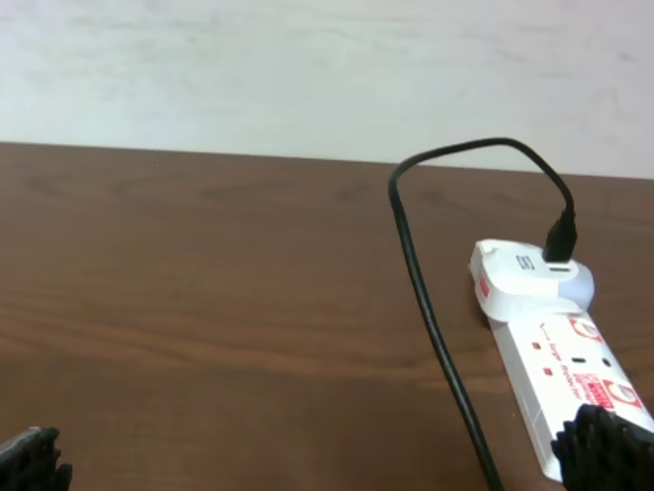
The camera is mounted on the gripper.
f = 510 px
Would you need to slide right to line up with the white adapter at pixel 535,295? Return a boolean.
True
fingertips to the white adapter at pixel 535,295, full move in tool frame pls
Right: 15.0 centimeters, then down: 7.1 centimeters, then forward: 21.6 centimeters
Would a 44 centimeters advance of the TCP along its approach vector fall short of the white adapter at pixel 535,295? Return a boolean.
False
